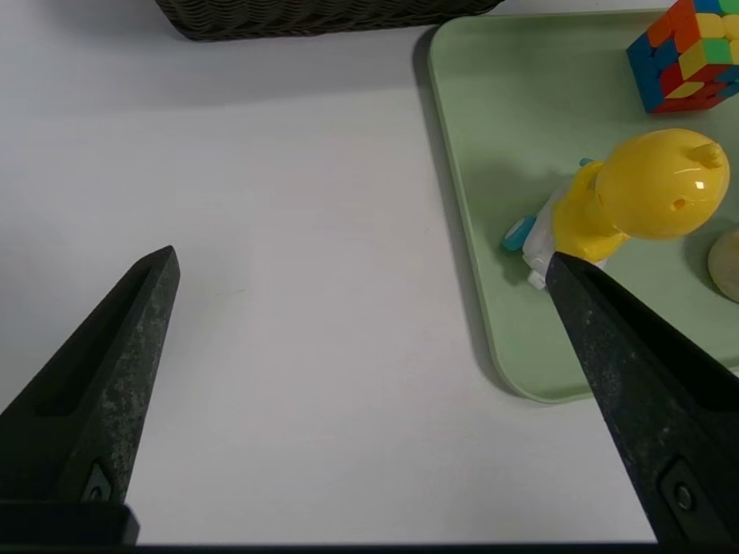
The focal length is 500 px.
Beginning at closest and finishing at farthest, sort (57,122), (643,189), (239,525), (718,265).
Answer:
(643,189), (239,525), (57,122), (718,265)

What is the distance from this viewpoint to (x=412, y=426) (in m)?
0.296

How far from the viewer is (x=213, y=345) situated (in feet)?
0.929

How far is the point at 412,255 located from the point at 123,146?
0.196 meters

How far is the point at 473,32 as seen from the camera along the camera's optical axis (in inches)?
14.45

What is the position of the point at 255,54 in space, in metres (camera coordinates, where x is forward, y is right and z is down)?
(0.334, -0.078, -0.153)

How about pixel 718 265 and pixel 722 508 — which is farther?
pixel 718 265

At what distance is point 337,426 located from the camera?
28.7cm

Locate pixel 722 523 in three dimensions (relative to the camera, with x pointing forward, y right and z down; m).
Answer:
(0.074, 0.050, 0.035)

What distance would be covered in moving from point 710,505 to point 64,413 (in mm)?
97

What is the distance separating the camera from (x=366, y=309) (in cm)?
30.7

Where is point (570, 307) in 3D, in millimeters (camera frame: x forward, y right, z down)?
(120, 46, 7)

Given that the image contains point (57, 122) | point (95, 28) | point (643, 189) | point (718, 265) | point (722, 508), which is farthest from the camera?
point (718, 265)

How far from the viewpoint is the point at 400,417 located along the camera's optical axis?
0.970ft

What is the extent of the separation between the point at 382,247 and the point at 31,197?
218mm

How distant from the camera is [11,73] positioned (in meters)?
0.296

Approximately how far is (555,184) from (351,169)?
0.464 feet

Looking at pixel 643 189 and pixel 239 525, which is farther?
pixel 239 525

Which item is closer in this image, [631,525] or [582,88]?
[631,525]

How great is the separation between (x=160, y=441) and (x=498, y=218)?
0.250m

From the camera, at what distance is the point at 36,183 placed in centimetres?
28.3

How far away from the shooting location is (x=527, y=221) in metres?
0.315

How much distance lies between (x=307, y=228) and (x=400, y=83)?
5.00 inches
